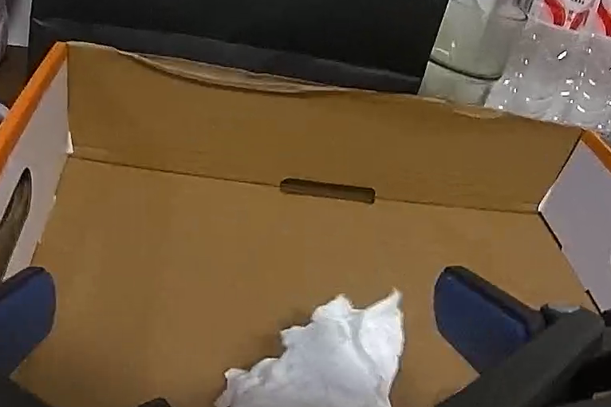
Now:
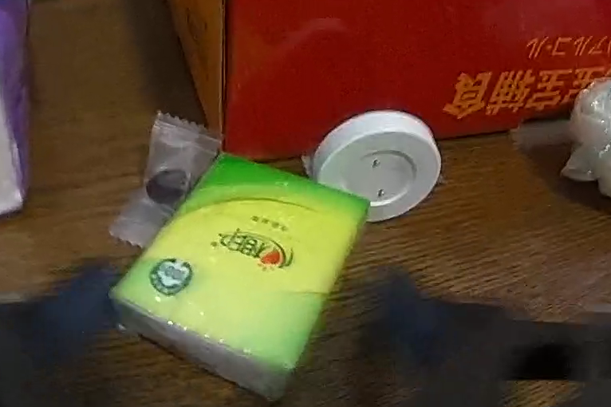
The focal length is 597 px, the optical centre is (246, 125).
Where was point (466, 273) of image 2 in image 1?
out of view
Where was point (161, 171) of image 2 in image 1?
out of view
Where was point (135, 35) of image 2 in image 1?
out of view
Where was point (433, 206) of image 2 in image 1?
out of view
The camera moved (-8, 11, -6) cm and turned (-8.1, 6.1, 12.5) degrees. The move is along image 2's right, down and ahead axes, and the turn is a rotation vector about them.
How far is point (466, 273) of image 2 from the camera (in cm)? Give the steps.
Same point in image 1: out of view, so can't triangulate
Depth ~ 17.6 cm
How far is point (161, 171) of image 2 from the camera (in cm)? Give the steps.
Same point in image 1: out of view, so can't triangulate
Depth ~ 19.4 cm
